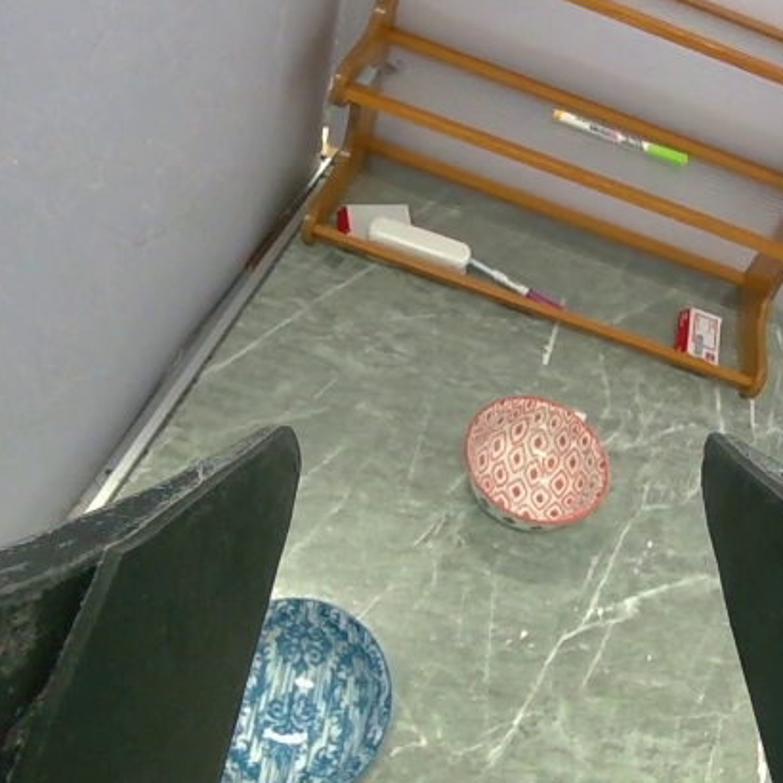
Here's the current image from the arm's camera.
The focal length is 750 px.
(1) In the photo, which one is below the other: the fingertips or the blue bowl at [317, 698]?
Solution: the blue bowl at [317, 698]
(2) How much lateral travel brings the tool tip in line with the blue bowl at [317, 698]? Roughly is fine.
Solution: 12 cm to the left
